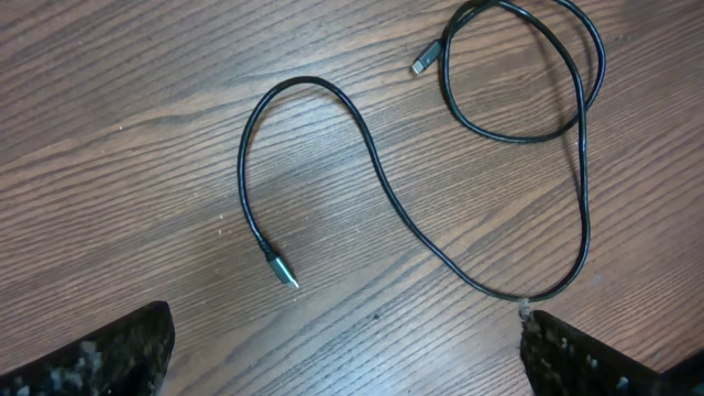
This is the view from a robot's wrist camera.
### Compared with the spot at pixel (487, 303), is the spot at pixel (35, 213) farther from the camera?
[1] No
[2] Yes
[1] No

### How far away from the viewer does the spot at pixel (471, 355) sit?
[1] 7.7 in
[2] 11.4 in
[3] 3.5 in
[4] 5.2 in
[2] 11.4 in

### Please tell me the depth of the spot at pixel (139, 234) as seen from the camera.
[1] 13.9 in
[2] 20.1 in
[3] 29.0 in
[4] 9.6 in
[4] 9.6 in

### Could you tell me how far apart the spot at pixel (139, 234) and the spot at pixel (257, 162) really are?
[1] 2.2 in
[2] 6.4 in
[3] 3.7 in
[3] 3.7 in

### Tell me the distance from the viewpoint to the spot at pixel (257, 162).
[1] 10.0 in
[2] 17.8 in
[1] 10.0 in

